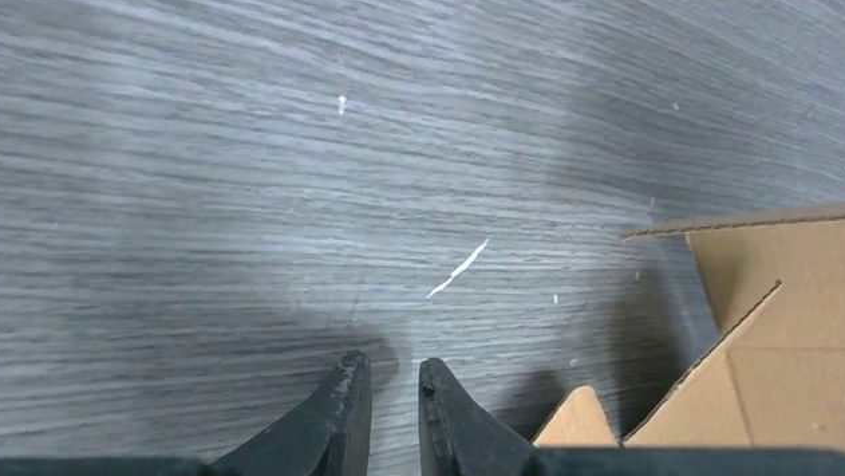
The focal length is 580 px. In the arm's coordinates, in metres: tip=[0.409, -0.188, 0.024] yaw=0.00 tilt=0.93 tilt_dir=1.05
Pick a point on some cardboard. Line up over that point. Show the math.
Cardboard: at (836, 279)
Going straight down, the gripper lands at: (379, 362)
Offset right in the image ≈ 0.144 m
Offset up in the image ≈ 0.020 m
Image right, in the arm's axes = (cos(yaw), sin(yaw)) = (cos(0.00), sin(0.00)) = (1.000, 0.000)
Image up, in the arm's axes = (-sin(yaw), cos(yaw)) = (0.000, 1.000)
Move = offset right · image right + offset up · image up = 0.144 · (1.000, 0.000) + 0.020 · (0.000, 1.000) = (0.144, 0.020) m
Target = tip + move = (0.409, -0.188) + (0.144, 0.020) = (0.553, -0.168) m
Length of the move = √(0.144² + 0.020²) = 0.145 m
Lined up to begin with (within 0.02 m)? 0.145 ≥ 0.02, so no
